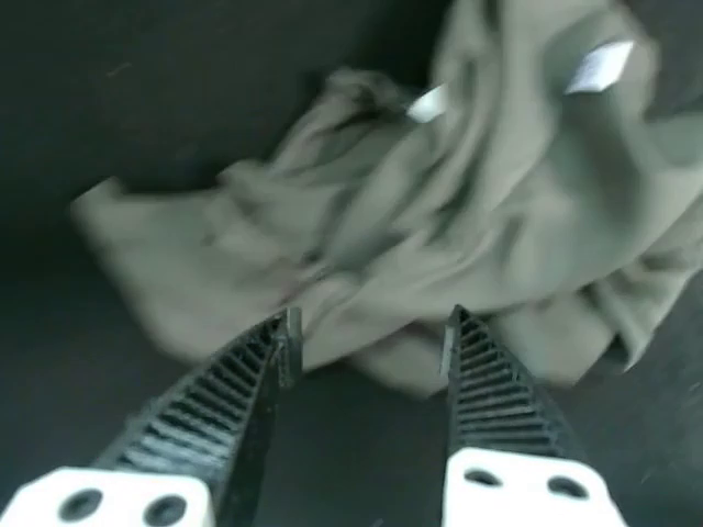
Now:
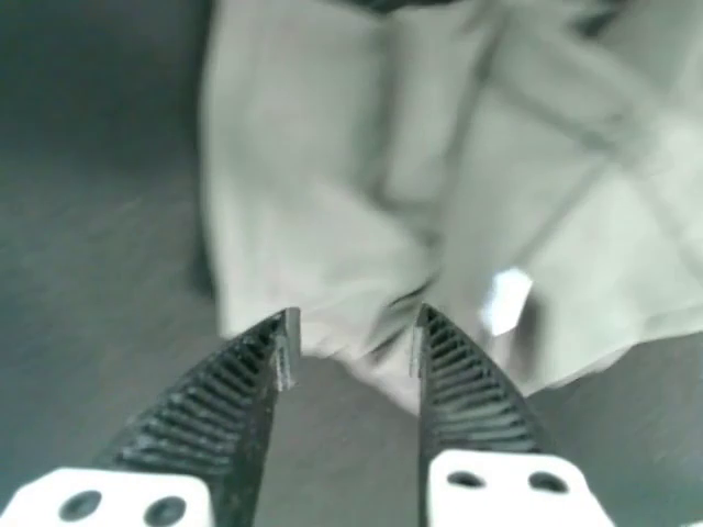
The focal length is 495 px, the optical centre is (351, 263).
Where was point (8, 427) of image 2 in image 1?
out of view
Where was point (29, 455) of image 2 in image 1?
out of view
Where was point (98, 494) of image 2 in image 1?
on the gripper
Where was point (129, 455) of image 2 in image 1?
on the gripper
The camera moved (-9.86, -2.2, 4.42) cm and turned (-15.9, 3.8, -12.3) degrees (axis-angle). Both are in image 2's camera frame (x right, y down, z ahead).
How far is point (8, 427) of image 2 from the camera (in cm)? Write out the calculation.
Same point in image 1: out of view, so can't triangulate
Depth ≈ 20.0 cm
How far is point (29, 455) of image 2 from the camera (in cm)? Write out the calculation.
Same point in image 1: out of view, so can't triangulate
Depth ≈ 20.4 cm
